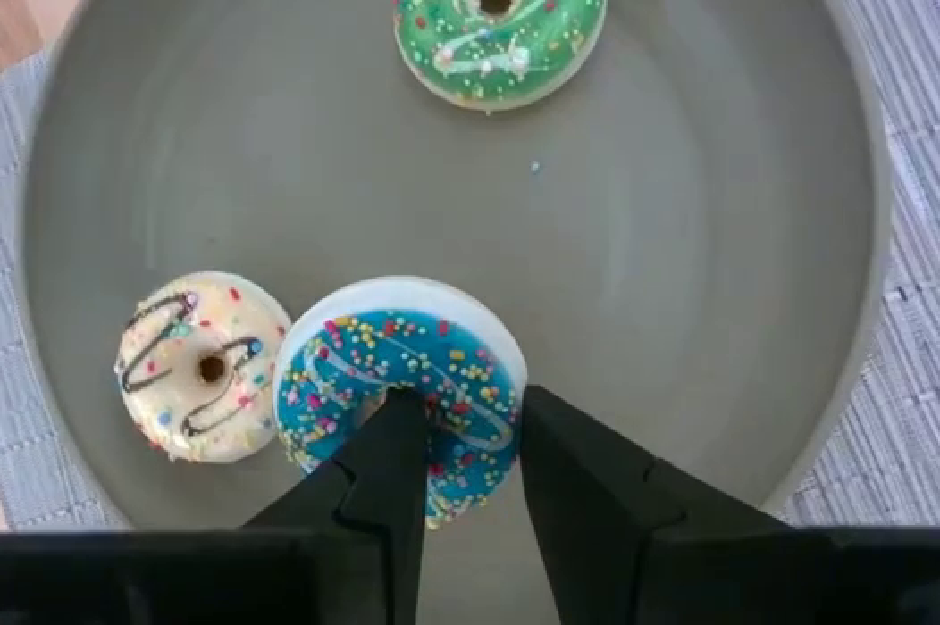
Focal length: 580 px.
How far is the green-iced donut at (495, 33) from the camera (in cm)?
13.2
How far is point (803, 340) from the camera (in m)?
0.116
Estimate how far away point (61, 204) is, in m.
0.155
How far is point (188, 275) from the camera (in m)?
0.162
